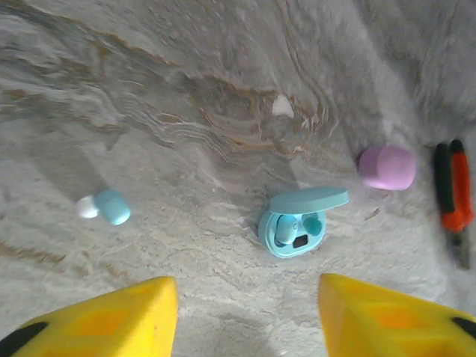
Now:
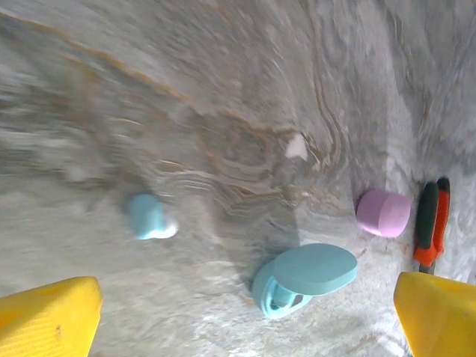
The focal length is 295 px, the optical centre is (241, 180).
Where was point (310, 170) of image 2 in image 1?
[299, 126]
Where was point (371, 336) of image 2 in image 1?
hidden
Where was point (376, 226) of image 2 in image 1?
[377, 176]
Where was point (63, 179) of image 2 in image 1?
[88, 124]
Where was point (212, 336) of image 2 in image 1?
[226, 275]
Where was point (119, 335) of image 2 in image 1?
[140, 259]
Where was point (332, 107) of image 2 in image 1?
[311, 72]
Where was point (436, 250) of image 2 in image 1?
[464, 213]
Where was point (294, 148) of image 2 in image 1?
[279, 107]
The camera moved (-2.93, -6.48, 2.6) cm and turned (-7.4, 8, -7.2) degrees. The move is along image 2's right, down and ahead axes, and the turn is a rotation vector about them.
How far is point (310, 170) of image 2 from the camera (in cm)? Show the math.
Match in image 1: (299, 126)
Lens distortion: small
Corrected for the turn = (299, 126) rotated by (7.4, -8, 7.2) degrees = (267, 92)
Disparity in y = 92 - 170 = -78 px
Pixels from centre = 92 - 180 = -88 px
Depth = (focal length · move down - pixels from centre · move ahead) / disparity = (295 · (-6.48) - (-88) · 2.6) / (-78) = (-1911.6 - (-228.8)) / (-78) = -1682.8 / (-78) = 21.6 cm
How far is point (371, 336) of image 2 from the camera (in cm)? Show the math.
Match in image 1: hidden, so can't triangulate
Estimated depth ≈ 34.4 cm
